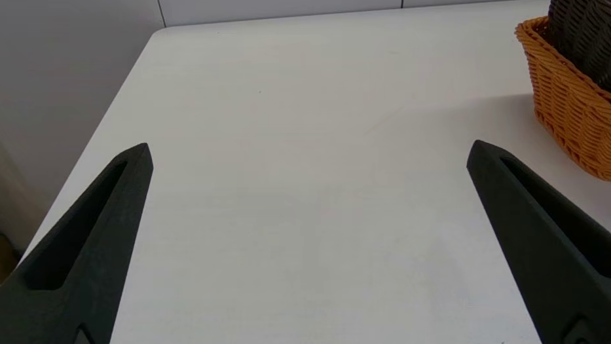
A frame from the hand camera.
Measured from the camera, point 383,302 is 30.7 cm away.
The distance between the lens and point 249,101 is 51.6 cm.
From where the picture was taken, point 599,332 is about 7.3 cm away.
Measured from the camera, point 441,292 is 31.1 cm away.
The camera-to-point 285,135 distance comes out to 46.1 cm.
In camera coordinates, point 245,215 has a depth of 37.6 cm.
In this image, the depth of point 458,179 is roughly 39.9 cm.
